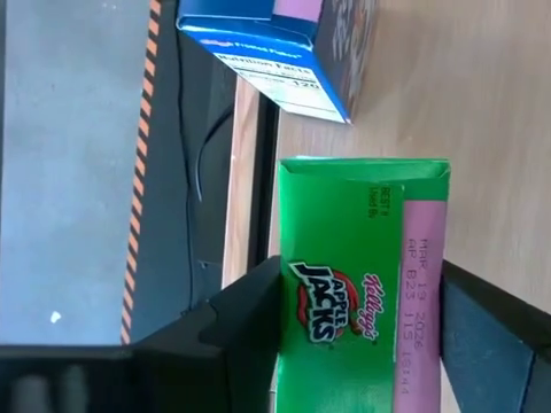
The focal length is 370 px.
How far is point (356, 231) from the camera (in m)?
0.085
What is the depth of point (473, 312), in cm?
7.7
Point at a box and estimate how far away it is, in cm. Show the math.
Location: (363, 205)
Edge pixels: (282, 285), (439, 286)
Span in the image = √((439 − 282)² + (286 − 285)²) = 157 px
Physical span ≈ 3.7 cm
Distance = focal length × physical span ÷ span in the image = 370 × 3.7 ÷ 157 = 8.7 cm
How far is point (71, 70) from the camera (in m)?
1.263
